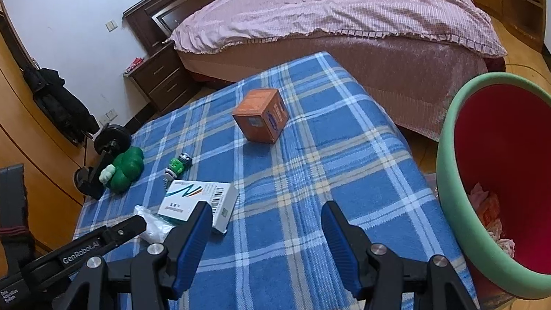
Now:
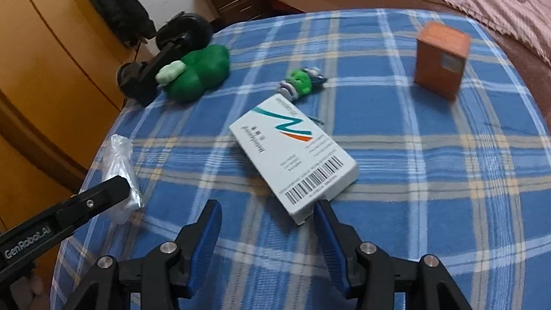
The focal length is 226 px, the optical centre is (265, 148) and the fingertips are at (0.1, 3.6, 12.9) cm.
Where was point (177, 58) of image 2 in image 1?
[110, 161]
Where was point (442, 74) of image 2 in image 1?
[256, 130]
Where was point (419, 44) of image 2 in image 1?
[234, 117]
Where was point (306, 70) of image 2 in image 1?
[180, 156]
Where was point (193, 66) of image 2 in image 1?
[120, 167]
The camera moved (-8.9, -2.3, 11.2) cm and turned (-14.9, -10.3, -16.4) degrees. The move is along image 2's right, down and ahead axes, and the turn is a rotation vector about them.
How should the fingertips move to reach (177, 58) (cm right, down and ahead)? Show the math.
Match in image 1: (110, 161)
Lens distortion: too large to triangulate
Estimated depth ≈ 28.8 cm
Right of the camera ≈ -12.7 cm
Down from the camera ≈ -12.9 cm
Offset = (right, down, depth) - fingertips = (-12.7, -12.9, 28.8) - (0.1, 3.6, 12.9) = (-12.8, -16.5, 15.9) cm
Is that point where the fingertips would close? no
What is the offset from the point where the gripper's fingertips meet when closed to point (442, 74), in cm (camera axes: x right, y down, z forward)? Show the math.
Match in image 1: (256, 130)
Lens distortion: too large to triangulate
Estimated depth ≈ 13.0 cm
Right of the camera ≈ 13.9 cm
Down from the camera ≈ -5.8 cm
Offset = (right, down, depth) - fingertips = (13.9, -5.8, 13.0) - (0.1, 3.6, 12.9) = (13.8, -9.4, 0.1) cm
Is that point where the fingertips would close? no
